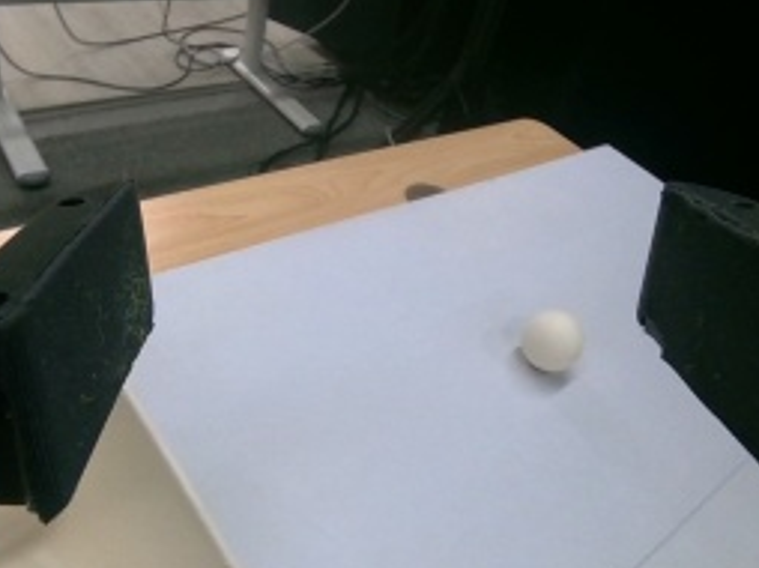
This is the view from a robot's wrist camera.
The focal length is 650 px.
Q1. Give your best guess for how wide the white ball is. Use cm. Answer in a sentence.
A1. The width across the white ball works out to 3.7 centimeters.

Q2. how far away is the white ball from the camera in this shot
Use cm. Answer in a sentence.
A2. Measured from the camera, the white ball is 40.7 centimeters away.

